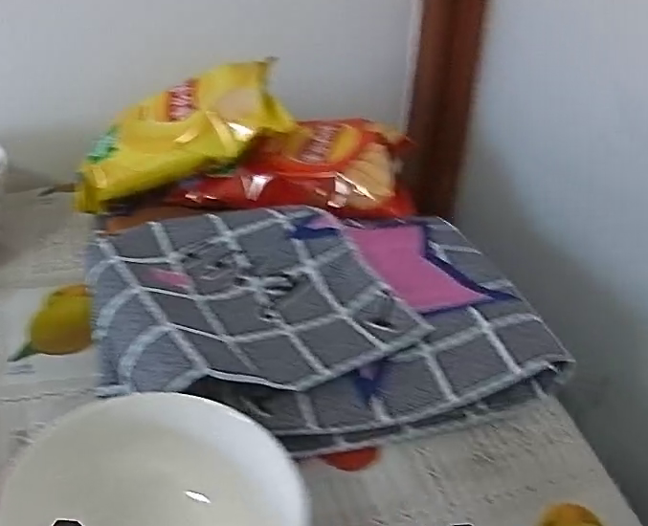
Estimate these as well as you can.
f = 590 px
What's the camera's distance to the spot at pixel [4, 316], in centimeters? Approximately 36.0 centimeters
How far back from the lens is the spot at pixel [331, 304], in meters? Approximately 0.362 meters
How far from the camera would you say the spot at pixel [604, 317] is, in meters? Approximately 0.469 meters
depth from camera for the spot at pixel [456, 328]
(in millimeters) Approximately 346 millimeters
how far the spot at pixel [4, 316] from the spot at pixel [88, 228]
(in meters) Approximately 0.130 meters
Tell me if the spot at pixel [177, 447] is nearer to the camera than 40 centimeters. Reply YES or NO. YES
